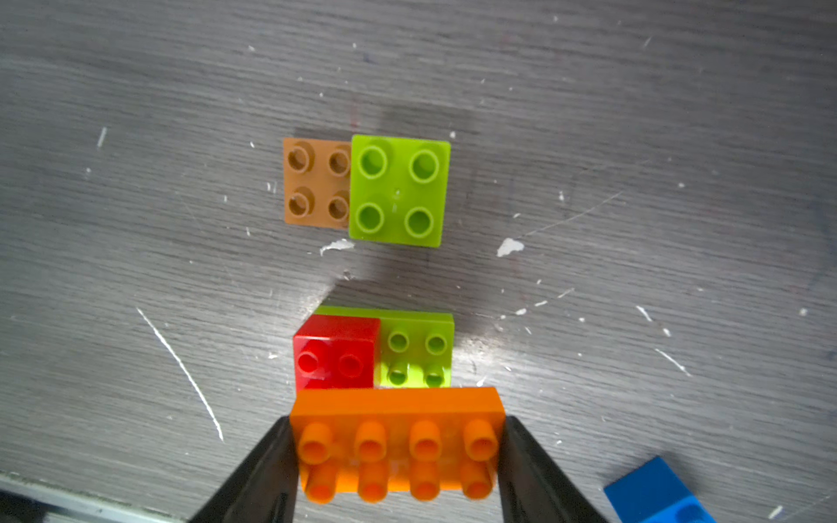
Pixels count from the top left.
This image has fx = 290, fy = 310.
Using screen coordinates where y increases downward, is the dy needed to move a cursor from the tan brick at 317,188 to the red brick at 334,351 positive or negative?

Positive.

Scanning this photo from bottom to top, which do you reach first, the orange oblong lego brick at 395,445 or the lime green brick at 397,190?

The orange oblong lego brick.

